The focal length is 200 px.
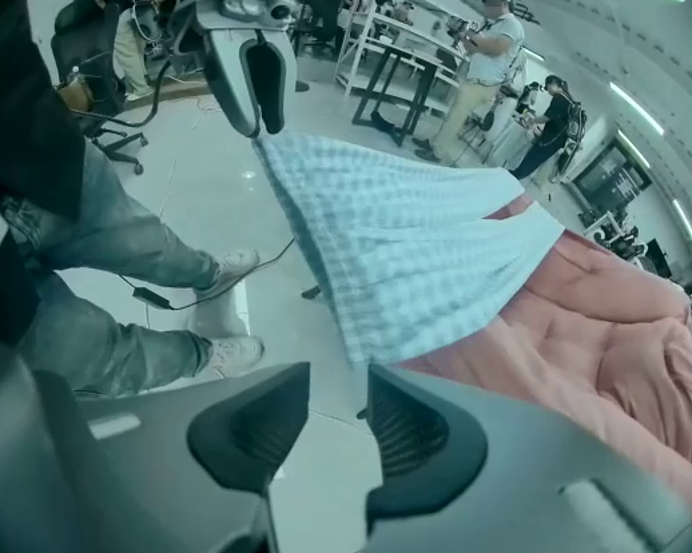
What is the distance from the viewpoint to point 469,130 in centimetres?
237.5

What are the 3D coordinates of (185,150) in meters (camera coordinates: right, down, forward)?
(-1.072, -0.830, 0.970)

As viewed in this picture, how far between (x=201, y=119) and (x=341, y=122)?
1.217 metres

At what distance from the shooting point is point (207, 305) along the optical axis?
68.8 centimetres

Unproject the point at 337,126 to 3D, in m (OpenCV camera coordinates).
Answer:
(-0.071, -1.307, 1.488)

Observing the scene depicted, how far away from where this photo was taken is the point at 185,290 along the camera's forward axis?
0.672 m

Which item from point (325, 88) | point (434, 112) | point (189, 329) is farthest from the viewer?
point (434, 112)

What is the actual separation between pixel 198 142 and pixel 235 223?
852 millimetres

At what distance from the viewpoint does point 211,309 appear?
2.257 feet

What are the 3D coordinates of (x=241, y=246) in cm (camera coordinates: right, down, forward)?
(-46.5, -13.1, 82.2)

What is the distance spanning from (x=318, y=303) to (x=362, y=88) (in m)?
2.789

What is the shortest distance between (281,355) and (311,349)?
118 millimetres

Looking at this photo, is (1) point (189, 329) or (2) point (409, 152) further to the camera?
(2) point (409, 152)

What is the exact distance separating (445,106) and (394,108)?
1285 millimetres

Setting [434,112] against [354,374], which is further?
[434,112]

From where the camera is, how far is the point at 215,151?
1029 mm

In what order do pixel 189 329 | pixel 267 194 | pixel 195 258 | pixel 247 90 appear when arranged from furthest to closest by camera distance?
1. pixel 267 194
2. pixel 189 329
3. pixel 195 258
4. pixel 247 90

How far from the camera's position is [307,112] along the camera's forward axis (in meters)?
1.500

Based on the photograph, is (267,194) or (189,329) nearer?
(189,329)

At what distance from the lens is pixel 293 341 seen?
0.739m

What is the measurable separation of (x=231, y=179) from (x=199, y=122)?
862 mm

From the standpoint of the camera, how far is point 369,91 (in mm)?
1376

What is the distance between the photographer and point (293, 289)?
2.686 ft
